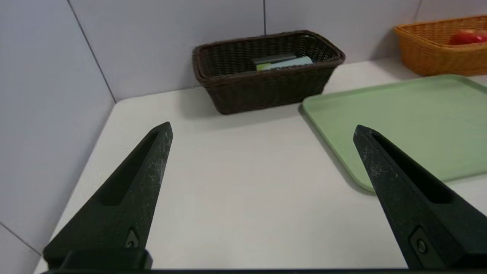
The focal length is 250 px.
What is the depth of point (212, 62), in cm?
59.4
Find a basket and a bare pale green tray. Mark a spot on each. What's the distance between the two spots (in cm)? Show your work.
Basket: pixel (244, 90), depth ≈ 47.0 cm
Bare pale green tray: pixel (427, 111), depth ≈ 46.5 cm
Offset in the image plane ≈ 35.3 cm
Depth offset = 47.0 − 46.5 = 0.5 cm
Total distance = √(offset in the image plane² + depth offset²) = √(35.3² + 0.5²) = 35.3 cm
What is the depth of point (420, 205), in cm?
7.6
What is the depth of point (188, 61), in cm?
60.2
